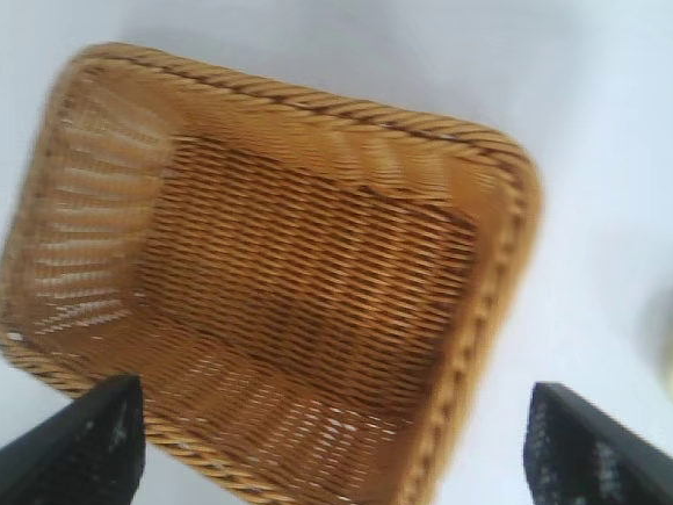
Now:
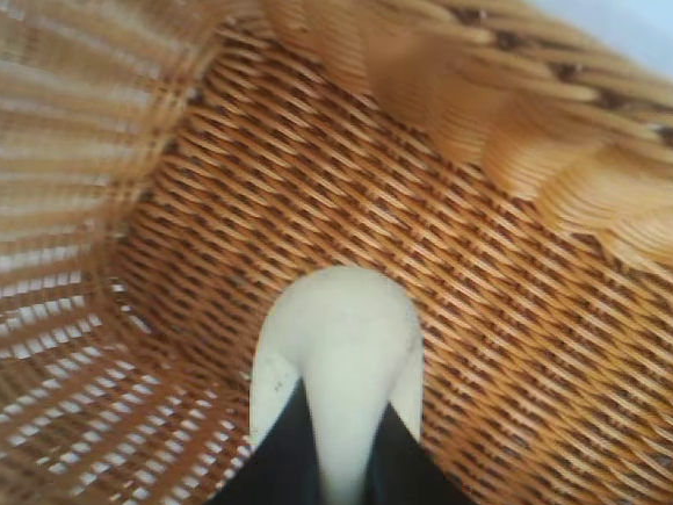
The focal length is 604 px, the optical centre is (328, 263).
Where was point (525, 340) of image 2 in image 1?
[352, 263]
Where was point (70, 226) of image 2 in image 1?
[106, 258]
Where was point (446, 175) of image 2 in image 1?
[292, 181]
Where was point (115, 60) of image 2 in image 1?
[114, 161]
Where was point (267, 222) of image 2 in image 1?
[209, 234]
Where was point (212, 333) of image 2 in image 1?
[191, 309]
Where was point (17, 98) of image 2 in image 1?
[65, 182]
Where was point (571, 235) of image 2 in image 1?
[359, 194]
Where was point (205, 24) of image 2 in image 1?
[162, 138]
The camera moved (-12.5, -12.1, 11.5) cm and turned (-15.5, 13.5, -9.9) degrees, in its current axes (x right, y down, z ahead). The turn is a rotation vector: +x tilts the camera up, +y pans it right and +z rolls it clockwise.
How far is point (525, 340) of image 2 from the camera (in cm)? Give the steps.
In image 1: (352, 263)
Lens distortion: small
Without the rotation = (352, 263) rotated by (15.5, -13.5, 9.9) degrees = (221, 86)
Disparity in x = 221 - 525 = -304 px
Pixels from centre = 221 - 328 = -107 px
Depth = (focal length · move right - pixels from centre · move ahead) / disparity = (604 · (-12.5) - (-107) · 11.5) / (-304) = (-7550 - (-1230.5)) / (-304) = -6319.5 / (-304) = 20.8 cm
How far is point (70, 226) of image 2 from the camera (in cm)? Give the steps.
In image 1: (106, 258)
Lens distortion: small
Without the rotation = (106, 258) rotated by (15.5, -13.5, 9.9) degrees = (-72, 18)
Disparity in y = 18 - 226 = -208 px
Pixels from centre = 18 - 263 = -245 px
Depth = (focal length · move down - pixels from centre · move ahead) / disparity = (604 · (-12.1) - (-245) · 11.5) / (-208) = (-7308.4 - (-2817.5)) / (-208) = -4490.9 / (-208) = 21.6 cm
